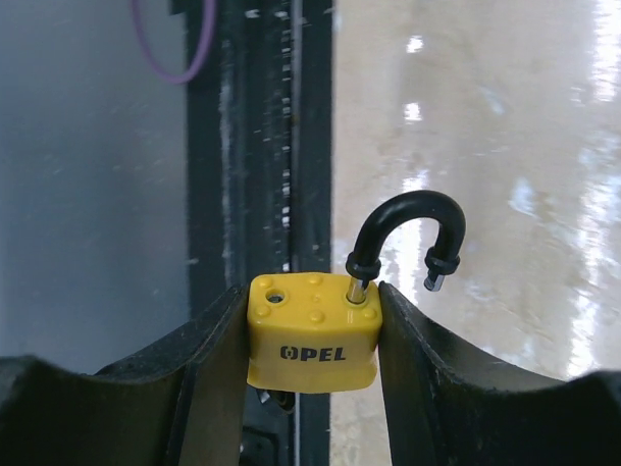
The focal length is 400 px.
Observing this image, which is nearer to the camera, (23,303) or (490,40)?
(490,40)

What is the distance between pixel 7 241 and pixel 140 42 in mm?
342

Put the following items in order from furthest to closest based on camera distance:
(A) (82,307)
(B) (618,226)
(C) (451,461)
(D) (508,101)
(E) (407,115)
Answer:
(A) (82,307), (E) (407,115), (D) (508,101), (B) (618,226), (C) (451,461)

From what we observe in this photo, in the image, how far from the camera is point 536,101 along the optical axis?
0.846 feet

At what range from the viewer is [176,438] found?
0.210 feet

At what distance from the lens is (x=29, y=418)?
3.7 centimetres

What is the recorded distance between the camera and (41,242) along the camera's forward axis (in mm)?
510

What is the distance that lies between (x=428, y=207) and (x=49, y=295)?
0.549m

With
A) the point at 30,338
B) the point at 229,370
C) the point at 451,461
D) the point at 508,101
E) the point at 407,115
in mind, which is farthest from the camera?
the point at 30,338

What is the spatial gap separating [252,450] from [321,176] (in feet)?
0.858

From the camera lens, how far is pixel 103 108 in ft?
1.441

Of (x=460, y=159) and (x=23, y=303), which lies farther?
(x=23, y=303)

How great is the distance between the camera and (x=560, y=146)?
25.4 cm

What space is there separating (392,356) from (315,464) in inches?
11.92

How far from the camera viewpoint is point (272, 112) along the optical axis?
0.347m

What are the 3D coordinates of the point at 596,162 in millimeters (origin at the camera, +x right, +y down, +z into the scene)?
(179, -44, 245)

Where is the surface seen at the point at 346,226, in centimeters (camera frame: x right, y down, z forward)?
(2.9, -0.5, 32.6)

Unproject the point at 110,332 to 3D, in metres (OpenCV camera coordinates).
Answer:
(-0.230, 0.115, 0.460)

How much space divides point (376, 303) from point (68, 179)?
0.469 metres

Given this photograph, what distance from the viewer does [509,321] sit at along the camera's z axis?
0.274 meters

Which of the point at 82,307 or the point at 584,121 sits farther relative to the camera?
the point at 82,307

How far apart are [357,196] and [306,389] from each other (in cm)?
20.5

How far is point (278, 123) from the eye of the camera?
345 mm
